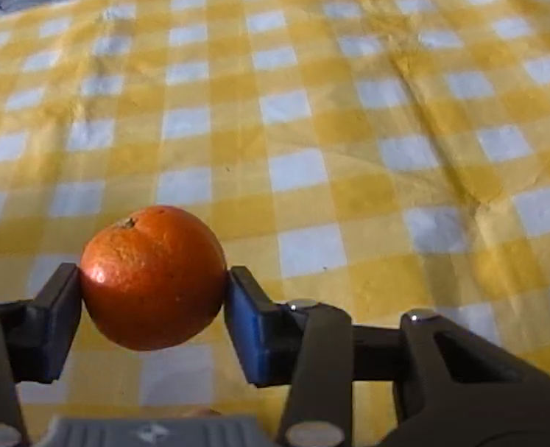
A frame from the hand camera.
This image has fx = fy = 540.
The point at (237, 18) is at a depth of 16 inches.
The image puts the point at (136, 264) at a depth of 5 inches.
From the look of it, the point at (26, 184) is 12 inches from the camera.
In this photo, of the point at (273, 331) and the point at (428, 115), the one closer to the camera is the point at (273, 331).
